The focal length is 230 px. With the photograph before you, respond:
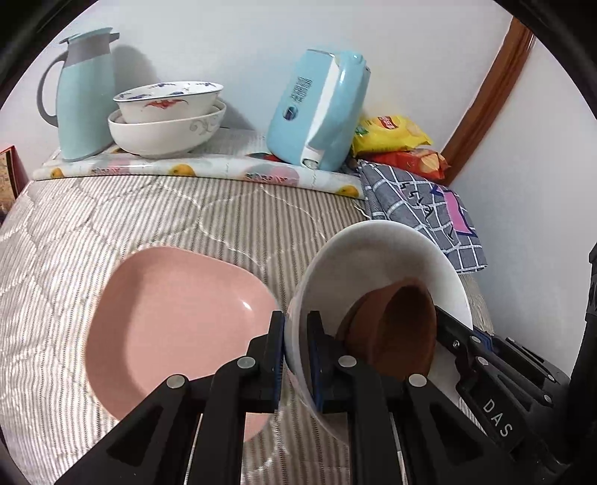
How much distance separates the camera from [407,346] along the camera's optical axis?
0.384ft

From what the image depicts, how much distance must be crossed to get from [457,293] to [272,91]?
45.1 centimetres

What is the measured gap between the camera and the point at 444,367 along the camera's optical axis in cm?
11.5

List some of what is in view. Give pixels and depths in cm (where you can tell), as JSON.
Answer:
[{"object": "pale blue jug", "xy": [86, 97]}, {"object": "pink plate", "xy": [175, 328], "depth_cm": 16.5}, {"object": "fruit-printed mat", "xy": [209, 170], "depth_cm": 27.9}, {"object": "striped bedcover", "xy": [156, 220], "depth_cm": 23.2}, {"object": "light blue kettle", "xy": [320, 108]}]

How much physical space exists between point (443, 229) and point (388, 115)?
0.989 ft

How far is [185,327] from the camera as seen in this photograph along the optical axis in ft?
0.56

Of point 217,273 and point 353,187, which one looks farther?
point 353,187

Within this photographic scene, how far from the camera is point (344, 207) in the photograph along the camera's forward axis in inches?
13.52

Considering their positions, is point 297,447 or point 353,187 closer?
point 297,447

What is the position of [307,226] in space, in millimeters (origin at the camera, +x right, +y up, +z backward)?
(16, 42, -294)

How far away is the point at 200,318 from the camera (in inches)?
7.00

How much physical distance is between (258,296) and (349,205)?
0.766ft

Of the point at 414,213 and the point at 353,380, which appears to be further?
the point at 414,213

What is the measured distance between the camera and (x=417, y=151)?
372 mm

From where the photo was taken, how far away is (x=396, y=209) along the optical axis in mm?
284

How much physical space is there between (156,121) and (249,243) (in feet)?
0.65

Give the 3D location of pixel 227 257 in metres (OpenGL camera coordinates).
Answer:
(-0.071, 0.002, -0.233)

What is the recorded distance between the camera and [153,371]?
0.14m
